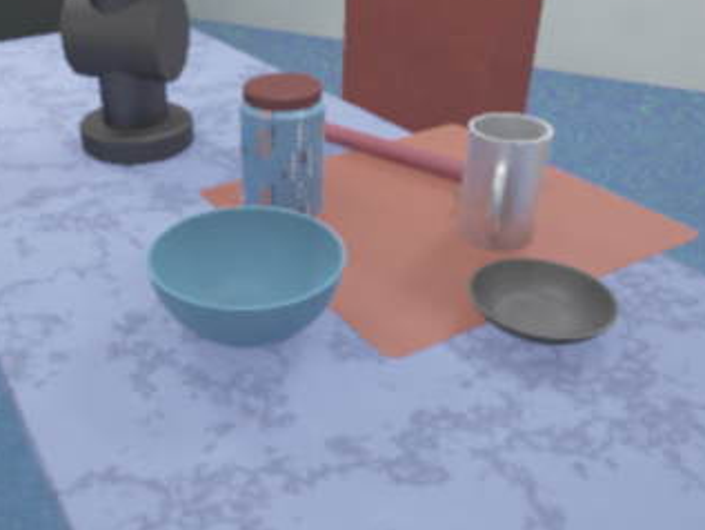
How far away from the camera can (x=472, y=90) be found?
190.5 cm

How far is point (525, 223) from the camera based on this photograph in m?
0.742

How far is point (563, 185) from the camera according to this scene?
87.8 cm

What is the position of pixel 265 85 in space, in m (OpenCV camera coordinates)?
(-0.085, -0.174, 0.726)

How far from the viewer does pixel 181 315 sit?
554 millimetres

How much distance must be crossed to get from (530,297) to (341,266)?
0.600ft

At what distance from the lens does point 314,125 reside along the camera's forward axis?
726mm

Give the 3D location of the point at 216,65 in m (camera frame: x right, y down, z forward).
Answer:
(-0.225, -0.331, 1.228)

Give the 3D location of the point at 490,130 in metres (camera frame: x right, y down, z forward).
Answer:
(0.130, -0.131, 0.757)

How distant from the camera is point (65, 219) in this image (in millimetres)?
768

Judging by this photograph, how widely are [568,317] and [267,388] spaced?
0.257 metres

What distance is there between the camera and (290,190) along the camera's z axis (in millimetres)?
746

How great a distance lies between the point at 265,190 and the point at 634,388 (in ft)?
1.192

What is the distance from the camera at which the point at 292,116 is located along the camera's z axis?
0.708 m

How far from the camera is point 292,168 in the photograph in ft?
2.407
